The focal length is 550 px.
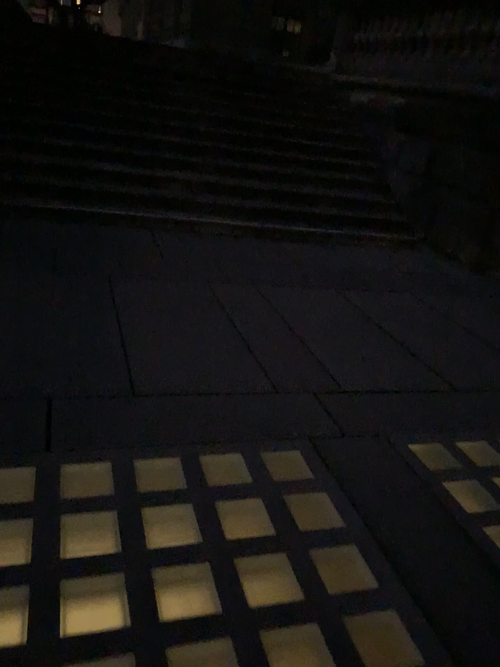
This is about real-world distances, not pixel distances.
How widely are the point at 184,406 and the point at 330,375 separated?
3.12ft

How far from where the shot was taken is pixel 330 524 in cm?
202

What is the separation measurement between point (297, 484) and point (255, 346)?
123 cm

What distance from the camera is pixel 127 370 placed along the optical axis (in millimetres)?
2793

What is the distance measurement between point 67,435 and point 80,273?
192cm

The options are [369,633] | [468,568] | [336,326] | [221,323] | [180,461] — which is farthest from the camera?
[336,326]

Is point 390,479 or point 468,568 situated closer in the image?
point 468,568

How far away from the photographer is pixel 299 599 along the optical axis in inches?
67.6

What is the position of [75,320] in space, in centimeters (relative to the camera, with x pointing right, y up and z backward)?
(-101, 3, -321)

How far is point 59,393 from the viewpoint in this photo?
251 cm

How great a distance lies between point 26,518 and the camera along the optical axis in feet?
6.02

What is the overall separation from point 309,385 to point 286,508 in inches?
39.4

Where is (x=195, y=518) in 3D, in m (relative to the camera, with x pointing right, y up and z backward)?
(-0.19, -0.68, -1.95)

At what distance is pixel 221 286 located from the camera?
13.7 ft

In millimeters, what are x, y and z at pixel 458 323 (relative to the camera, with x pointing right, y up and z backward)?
(1637, 25, -4305)

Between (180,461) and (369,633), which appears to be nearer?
(369,633)

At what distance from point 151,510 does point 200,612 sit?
0.44 meters

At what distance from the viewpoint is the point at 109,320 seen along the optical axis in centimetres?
328

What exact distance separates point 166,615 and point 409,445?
4.72ft

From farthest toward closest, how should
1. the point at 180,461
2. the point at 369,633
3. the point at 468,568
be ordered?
the point at 180,461
the point at 468,568
the point at 369,633

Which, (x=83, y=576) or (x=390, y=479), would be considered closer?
(x=83, y=576)

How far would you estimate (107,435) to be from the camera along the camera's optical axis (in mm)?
2291

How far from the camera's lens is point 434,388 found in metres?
3.20
